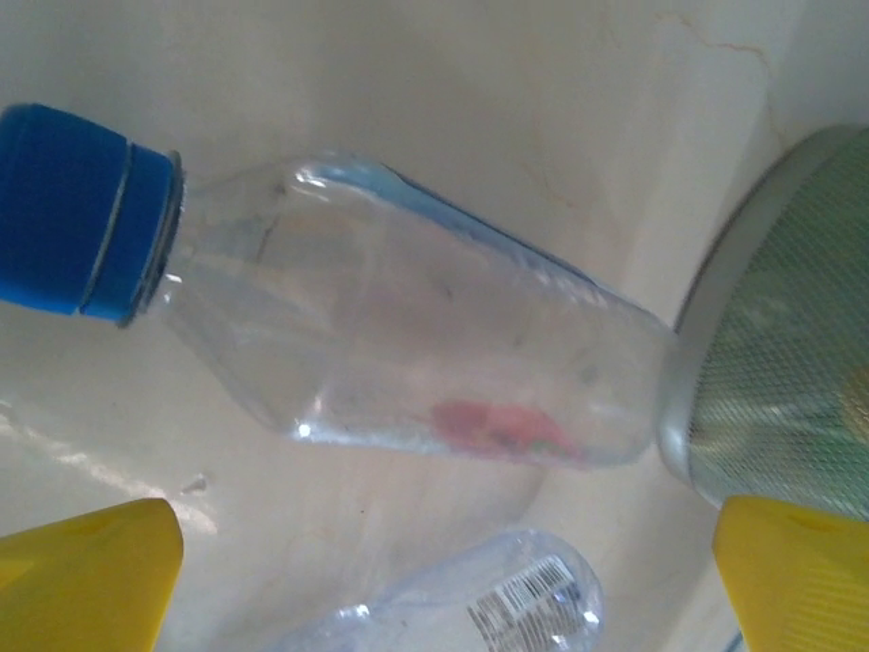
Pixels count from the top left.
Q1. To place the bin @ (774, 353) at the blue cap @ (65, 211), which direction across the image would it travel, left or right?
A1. Left

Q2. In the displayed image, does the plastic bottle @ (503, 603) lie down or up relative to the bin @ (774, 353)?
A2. Down

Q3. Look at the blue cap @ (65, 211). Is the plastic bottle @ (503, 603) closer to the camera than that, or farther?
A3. Farther

